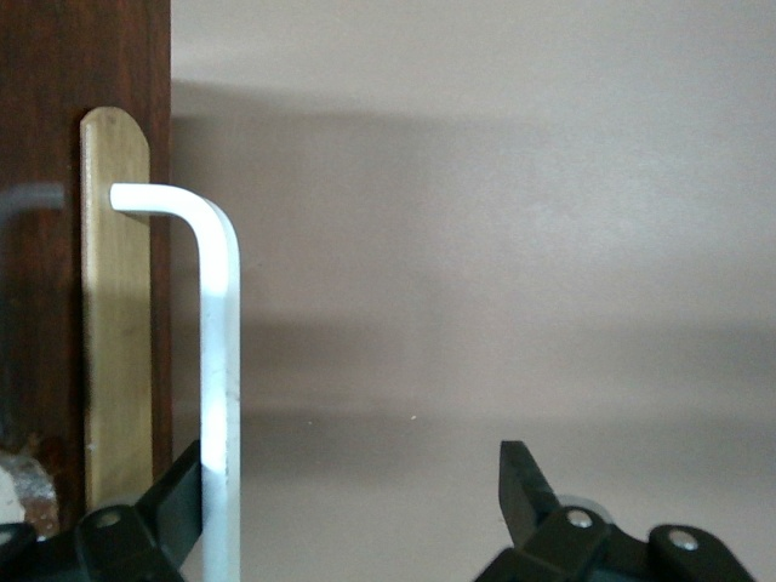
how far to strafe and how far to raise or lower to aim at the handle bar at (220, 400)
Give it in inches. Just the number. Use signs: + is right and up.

[-1.4, 1.4]

